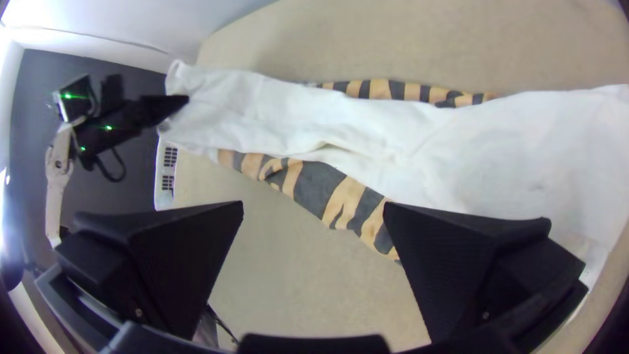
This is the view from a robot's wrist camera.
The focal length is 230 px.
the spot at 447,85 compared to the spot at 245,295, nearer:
spot at 447,85
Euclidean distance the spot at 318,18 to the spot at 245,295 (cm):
50
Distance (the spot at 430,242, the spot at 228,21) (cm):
64
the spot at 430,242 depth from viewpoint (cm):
7
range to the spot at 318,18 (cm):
29
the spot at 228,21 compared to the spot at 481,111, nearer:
spot at 481,111
